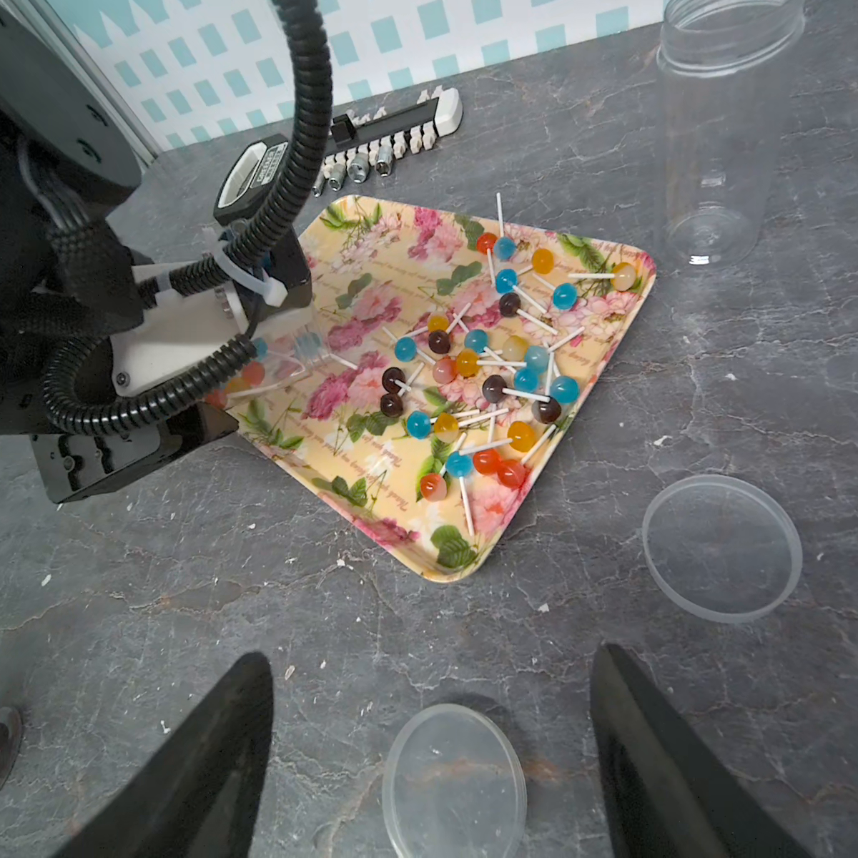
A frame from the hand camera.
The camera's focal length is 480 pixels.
Tell me if the candies is further right than the fingers.
Answer:
yep
how far from the flowered tray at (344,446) are the gripper tips right now
Report lengths in centimeters.
Answer:
approximately 21.4 cm
